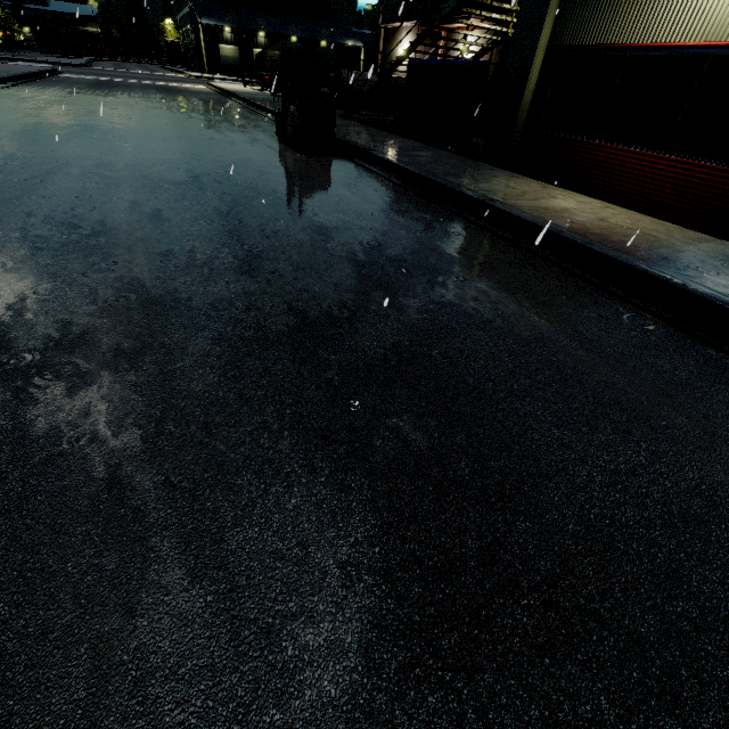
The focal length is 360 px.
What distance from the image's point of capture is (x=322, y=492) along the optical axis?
1.99 m

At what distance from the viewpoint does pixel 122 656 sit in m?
1.38

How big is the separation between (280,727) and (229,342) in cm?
239

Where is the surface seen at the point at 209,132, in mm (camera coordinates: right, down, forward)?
(-4972, -7413, 11656)

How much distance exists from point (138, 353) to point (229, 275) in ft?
4.88

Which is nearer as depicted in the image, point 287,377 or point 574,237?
point 287,377

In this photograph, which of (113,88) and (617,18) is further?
(113,88)

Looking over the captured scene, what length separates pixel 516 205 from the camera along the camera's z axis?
6430 mm

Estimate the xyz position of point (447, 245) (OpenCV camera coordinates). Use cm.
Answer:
(120, -172, 528)

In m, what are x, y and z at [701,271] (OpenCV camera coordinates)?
(4.20, -1.16, 4.55)

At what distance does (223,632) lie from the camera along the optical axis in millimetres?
1466

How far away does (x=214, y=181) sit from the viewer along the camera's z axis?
696cm

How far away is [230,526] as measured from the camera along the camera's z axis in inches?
71.0

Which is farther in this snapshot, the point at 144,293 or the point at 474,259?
the point at 474,259

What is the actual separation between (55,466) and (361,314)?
2.49 meters

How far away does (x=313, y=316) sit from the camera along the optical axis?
343 cm

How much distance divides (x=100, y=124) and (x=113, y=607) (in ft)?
47.3

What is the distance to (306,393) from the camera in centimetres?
260

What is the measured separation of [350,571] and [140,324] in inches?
104

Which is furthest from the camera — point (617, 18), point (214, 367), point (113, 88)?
point (113, 88)

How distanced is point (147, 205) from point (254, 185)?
2.17 meters

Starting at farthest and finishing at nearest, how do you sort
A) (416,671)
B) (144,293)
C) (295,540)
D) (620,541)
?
(144,293), (620,541), (295,540), (416,671)

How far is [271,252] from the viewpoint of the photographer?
4531 millimetres
